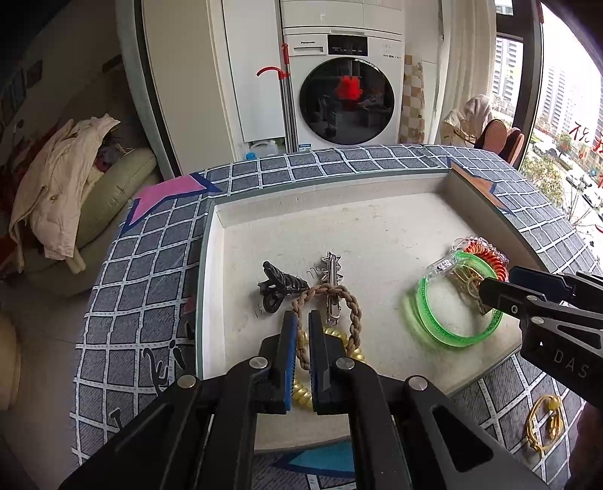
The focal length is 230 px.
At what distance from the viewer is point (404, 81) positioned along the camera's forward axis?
915 mm

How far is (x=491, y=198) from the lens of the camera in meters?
0.257

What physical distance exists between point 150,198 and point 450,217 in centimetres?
42.9

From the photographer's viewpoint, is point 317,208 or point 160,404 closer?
point 160,404

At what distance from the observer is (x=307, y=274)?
0.620ft

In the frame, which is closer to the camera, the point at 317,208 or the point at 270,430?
the point at 270,430

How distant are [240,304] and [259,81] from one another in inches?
45.27

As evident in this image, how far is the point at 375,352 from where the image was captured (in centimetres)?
14.2

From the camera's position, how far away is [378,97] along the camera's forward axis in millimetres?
945

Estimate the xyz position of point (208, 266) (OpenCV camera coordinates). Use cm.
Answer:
(-7.4, 0.6, 17.2)

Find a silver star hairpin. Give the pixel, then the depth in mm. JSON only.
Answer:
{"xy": [332, 274], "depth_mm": 176}

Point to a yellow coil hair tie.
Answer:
(301, 391)

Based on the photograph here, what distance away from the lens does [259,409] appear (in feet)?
0.200

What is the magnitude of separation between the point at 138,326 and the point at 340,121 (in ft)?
3.981

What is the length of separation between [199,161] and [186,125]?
177 mm

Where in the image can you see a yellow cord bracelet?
(542, 422)

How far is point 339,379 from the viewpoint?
0.232ft

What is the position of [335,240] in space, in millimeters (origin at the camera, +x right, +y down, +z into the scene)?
(29, -16, 212)

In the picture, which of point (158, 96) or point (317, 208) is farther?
point (158, 96)

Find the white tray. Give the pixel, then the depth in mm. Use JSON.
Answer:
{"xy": [377, 225], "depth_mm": 222}

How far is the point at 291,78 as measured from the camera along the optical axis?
2.819 ft

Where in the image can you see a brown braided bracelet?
[341, 297]
